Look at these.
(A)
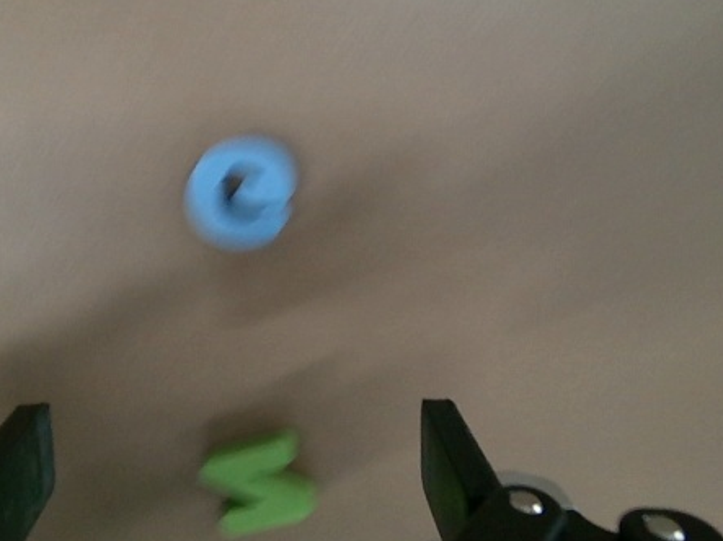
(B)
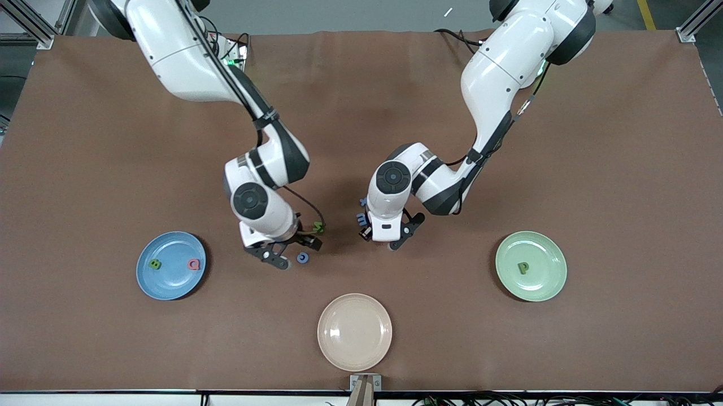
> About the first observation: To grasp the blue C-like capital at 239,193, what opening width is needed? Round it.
3 centimetres
